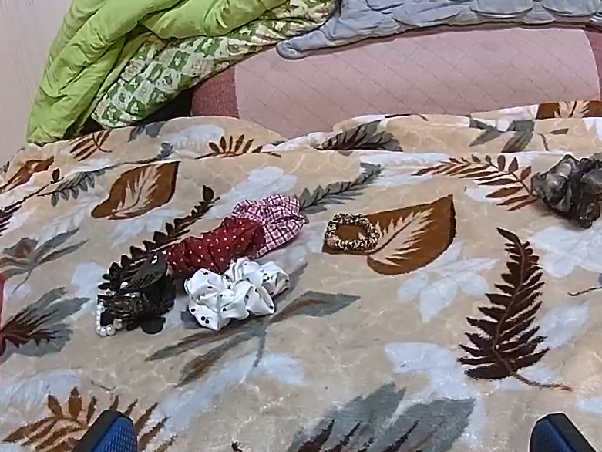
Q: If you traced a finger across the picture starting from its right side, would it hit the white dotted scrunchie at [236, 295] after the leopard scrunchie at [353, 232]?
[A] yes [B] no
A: [A]
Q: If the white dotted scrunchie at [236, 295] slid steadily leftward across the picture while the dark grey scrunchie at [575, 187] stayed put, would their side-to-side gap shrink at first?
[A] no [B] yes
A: [A]
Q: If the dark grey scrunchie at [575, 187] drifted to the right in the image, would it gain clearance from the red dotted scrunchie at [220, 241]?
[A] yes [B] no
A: [A]
